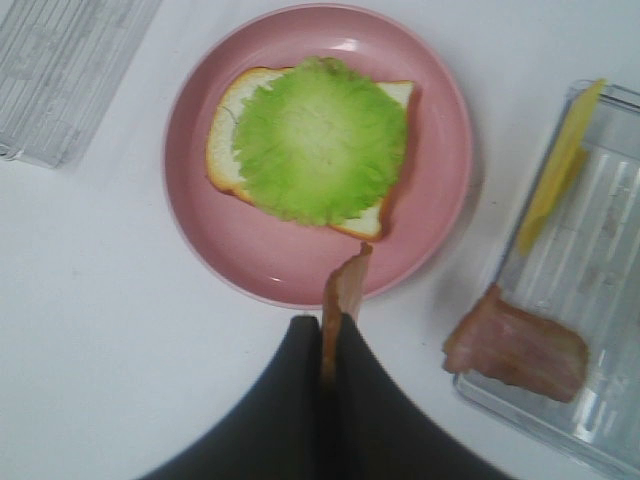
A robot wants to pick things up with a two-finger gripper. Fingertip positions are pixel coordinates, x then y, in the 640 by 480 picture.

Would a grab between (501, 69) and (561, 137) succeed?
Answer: No

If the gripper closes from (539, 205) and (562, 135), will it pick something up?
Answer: No

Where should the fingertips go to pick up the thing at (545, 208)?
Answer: [[530, 146], [586, 167]]

